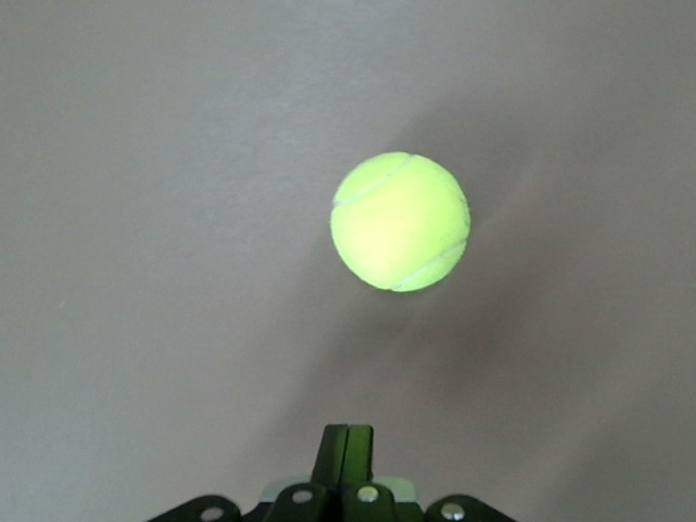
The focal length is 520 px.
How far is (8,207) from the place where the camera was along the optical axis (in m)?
0.279

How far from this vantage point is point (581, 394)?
279mm

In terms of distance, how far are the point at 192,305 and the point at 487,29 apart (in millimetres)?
211

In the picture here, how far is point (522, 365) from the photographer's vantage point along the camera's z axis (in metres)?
0.279

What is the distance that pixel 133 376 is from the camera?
0.952ft

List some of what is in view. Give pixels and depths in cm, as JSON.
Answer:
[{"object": "ball", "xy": [399, 221], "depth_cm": 22.4}]

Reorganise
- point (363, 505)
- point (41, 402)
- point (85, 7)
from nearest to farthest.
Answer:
point (363, 505) < point (85, 7) < point (41, 402)

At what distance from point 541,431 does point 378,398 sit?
94 mm

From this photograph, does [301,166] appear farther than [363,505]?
Yes

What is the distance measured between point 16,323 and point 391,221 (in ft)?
0.706

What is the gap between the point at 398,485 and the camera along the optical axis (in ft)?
0.577

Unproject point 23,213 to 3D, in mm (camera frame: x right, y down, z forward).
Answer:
(-171, -25, 279)

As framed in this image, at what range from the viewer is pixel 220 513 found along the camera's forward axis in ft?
0.365

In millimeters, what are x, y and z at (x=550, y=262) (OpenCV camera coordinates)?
(110, 1, 271)

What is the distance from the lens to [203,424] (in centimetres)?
29.2

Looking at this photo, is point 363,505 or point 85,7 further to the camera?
point 85,7

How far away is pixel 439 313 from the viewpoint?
0.911 feet

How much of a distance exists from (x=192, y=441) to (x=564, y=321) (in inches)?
8.56
